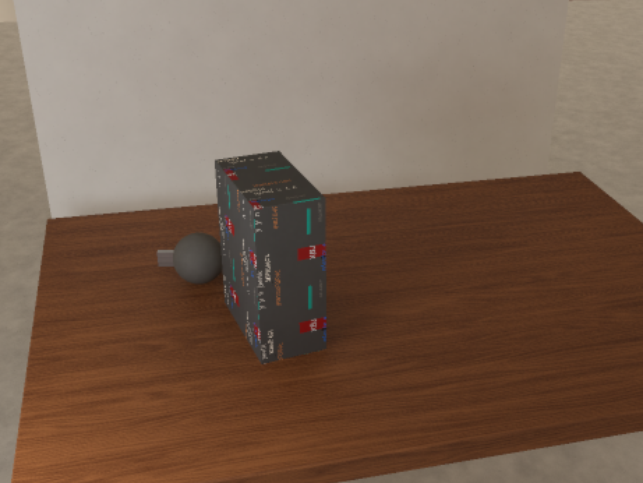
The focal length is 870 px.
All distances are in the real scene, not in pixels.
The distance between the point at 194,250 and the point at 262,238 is 21.9 centimetres.
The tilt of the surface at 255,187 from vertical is 90 deg.
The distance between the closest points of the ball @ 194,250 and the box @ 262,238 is 3.5 centimetres.
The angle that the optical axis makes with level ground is 27 deg.
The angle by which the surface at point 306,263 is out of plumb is 0 deg.
